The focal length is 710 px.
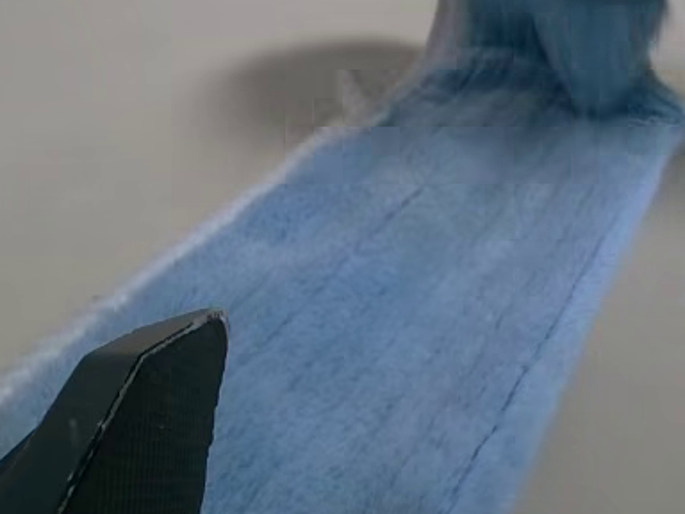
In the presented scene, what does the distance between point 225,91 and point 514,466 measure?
0.192 m

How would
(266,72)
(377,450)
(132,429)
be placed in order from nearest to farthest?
(132,429)
(377,450)
(266,72)

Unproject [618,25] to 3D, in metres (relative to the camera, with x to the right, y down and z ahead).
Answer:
(0.103, -0.087, 0.258)

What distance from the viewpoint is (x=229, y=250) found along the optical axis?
20.1 centimetres

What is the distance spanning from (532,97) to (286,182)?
0.372ft

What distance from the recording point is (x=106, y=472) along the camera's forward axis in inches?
2.60

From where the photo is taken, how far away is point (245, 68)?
300 mm

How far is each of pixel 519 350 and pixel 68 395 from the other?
12.9cm

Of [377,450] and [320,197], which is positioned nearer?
[377,450]

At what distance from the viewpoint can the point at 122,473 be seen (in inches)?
2.71

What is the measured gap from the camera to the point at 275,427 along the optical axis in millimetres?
152

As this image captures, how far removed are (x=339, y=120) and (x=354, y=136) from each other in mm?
16

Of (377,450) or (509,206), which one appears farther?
(509,206)

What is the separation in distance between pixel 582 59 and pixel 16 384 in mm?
223

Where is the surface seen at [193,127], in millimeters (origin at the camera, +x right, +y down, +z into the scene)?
(-53, -47, 263)

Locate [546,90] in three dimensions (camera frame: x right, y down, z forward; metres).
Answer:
(0.084, -0.069, 0.286)

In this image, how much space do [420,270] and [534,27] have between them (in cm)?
13.8

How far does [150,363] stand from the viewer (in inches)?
3.06

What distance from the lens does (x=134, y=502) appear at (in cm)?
7.1

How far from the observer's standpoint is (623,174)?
9.75 inches

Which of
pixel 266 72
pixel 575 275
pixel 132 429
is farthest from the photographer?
pixel 266 72

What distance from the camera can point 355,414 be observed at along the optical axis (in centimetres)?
15.6

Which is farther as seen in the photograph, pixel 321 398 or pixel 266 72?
pixel 266 72
